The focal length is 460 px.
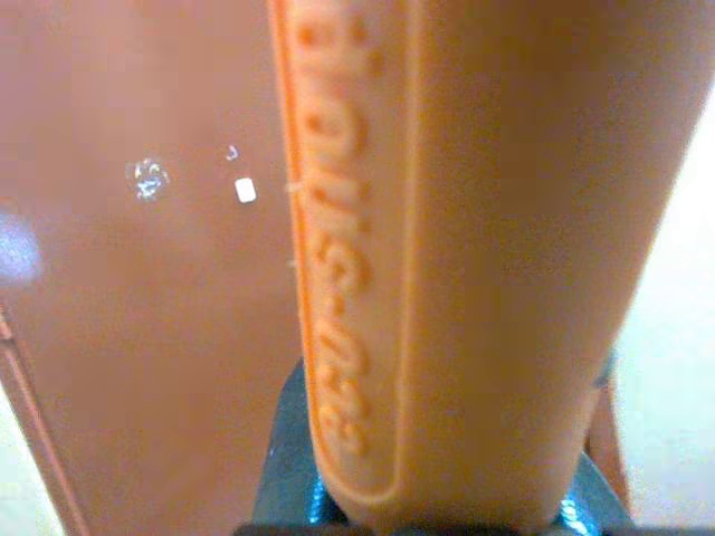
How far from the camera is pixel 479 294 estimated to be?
46 mm

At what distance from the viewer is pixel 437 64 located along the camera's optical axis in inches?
1.58

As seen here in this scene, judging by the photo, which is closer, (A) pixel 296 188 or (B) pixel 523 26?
(B) pixel 523 26

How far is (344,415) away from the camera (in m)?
0.07

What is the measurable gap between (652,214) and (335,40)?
1.51 inches

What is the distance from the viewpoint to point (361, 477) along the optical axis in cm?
6.6

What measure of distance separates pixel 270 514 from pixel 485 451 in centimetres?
3.2

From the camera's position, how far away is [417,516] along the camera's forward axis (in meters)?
0.06

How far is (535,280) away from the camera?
0.150 ft

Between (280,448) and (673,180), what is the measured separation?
0.214 ft

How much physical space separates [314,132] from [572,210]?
28mm

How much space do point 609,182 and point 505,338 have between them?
1.9cm

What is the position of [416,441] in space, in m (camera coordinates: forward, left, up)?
(0.058, -0.007, -0.022)

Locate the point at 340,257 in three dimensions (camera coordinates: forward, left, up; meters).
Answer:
(0.056, 0.003, 0.001)

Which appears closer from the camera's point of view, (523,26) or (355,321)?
(523,26)

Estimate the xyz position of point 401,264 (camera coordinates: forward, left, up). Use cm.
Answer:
(5.1, -0.4, 0.0)

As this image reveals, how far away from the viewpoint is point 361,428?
6.4 cm

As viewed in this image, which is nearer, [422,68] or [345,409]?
[422,68]

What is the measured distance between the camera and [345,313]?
0.06m

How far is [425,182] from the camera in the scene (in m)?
0.05
